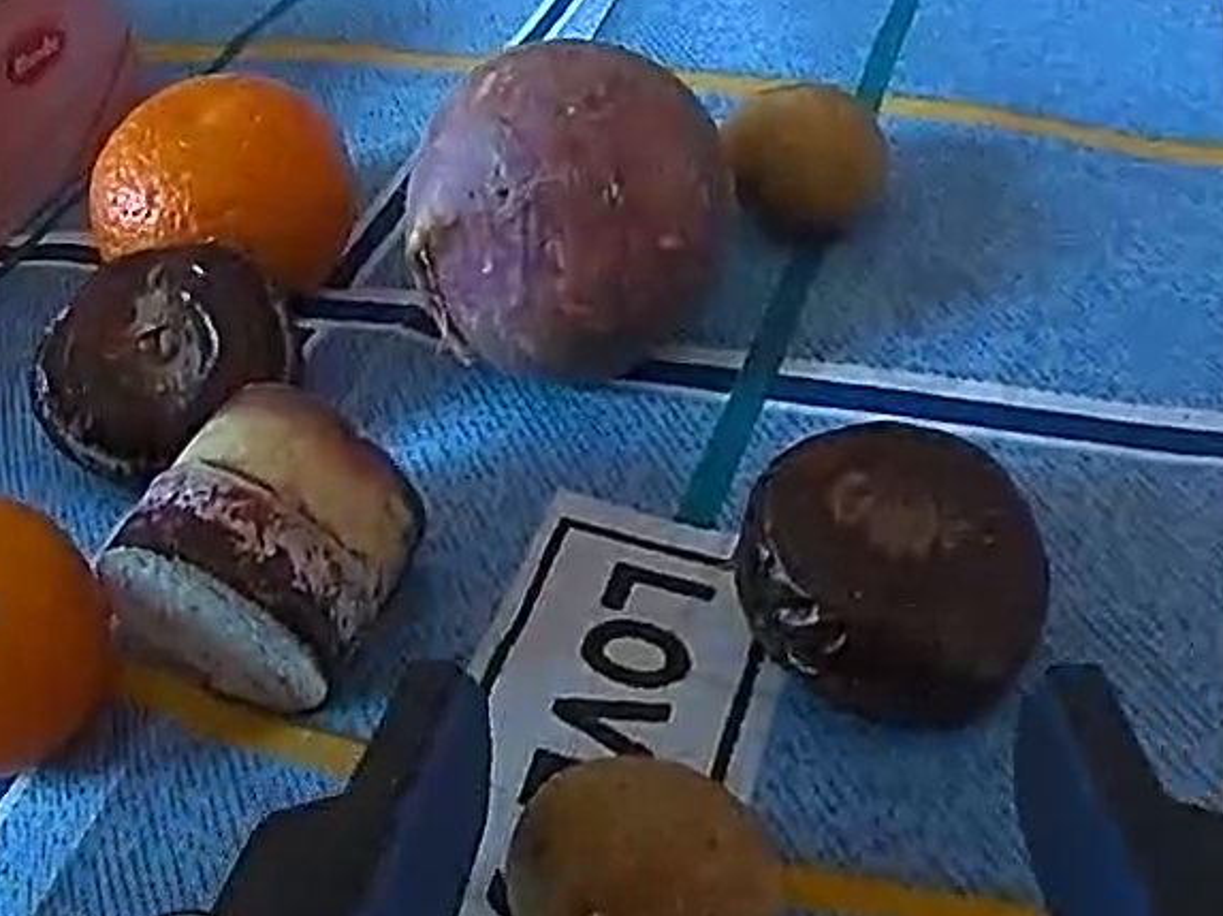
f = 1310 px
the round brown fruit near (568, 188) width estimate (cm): 4.4
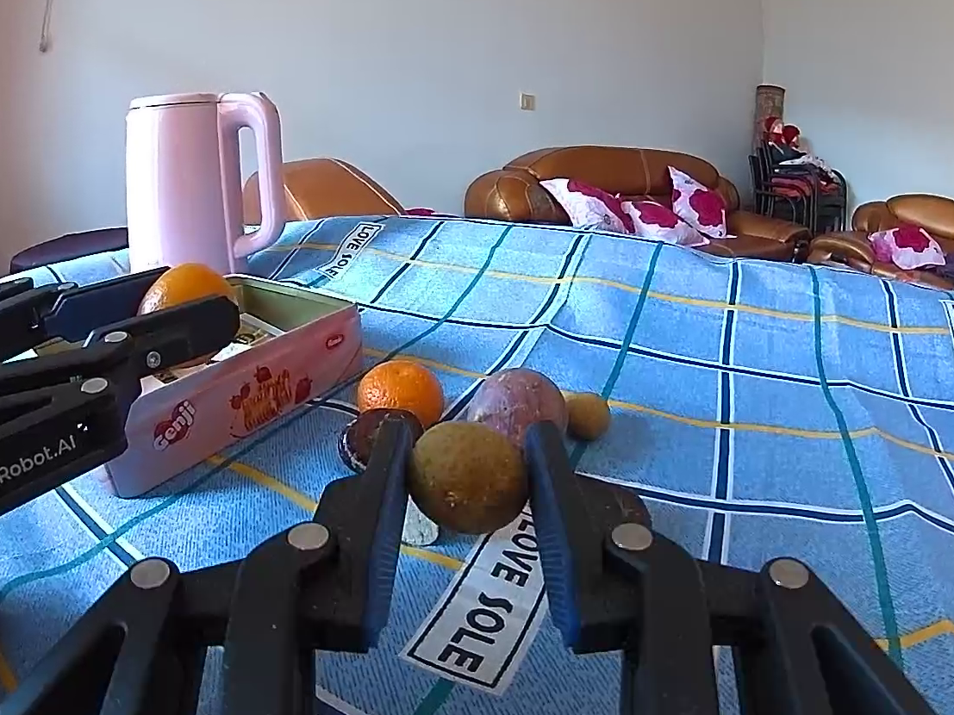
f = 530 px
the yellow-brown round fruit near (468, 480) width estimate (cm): 2.4
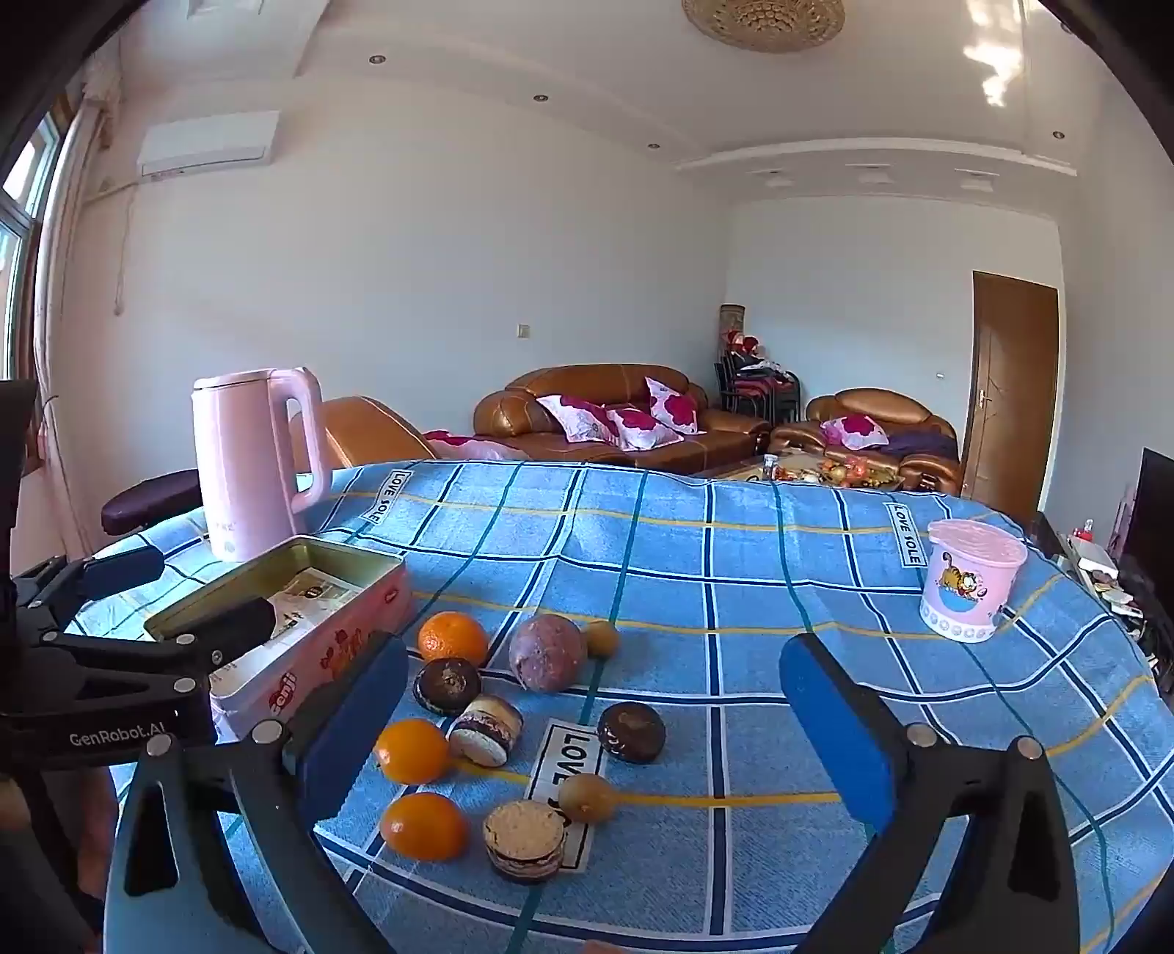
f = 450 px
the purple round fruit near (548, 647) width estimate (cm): 4.5
